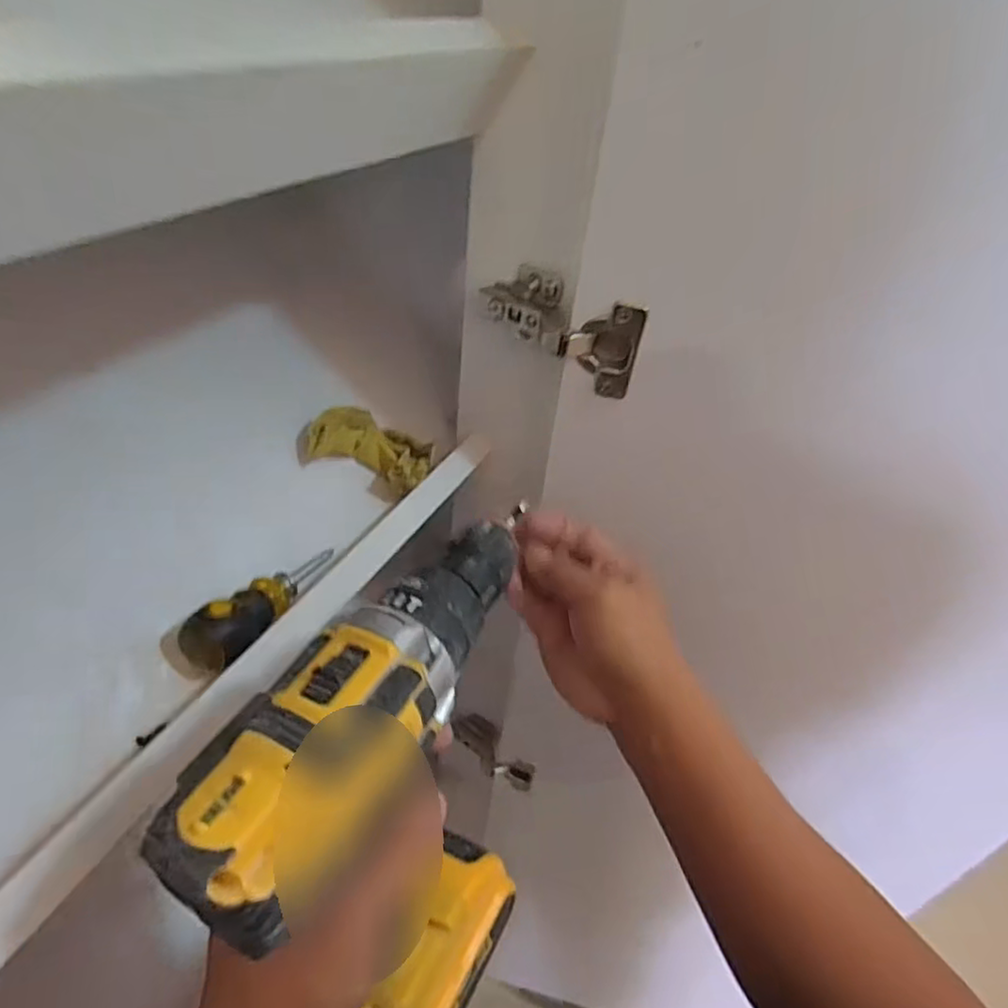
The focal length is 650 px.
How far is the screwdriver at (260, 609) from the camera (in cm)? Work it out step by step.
Opposite edges: (195, 671), (332, 548)
True size across the line of sight ≈ 10.4 cm
Apparent size = sqrt((332 - 195)^2 + (671 - 548)^2) = 184 px
Depth = focal length * true size / apparent size = 650 * 10.4 / 184 = 36.7 cm
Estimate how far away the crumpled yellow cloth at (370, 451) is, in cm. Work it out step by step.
Opposite edges: (307, 424), (427, 476)
True size across the line of sight ≈ 9.2 cm
Apparent size = sqrt((427 - 307)^2 + (476 - 424)^2) = 131 px
Depth = focal length * true size / apparent size = 650 * 9.2 / 131 = 45.6 cm
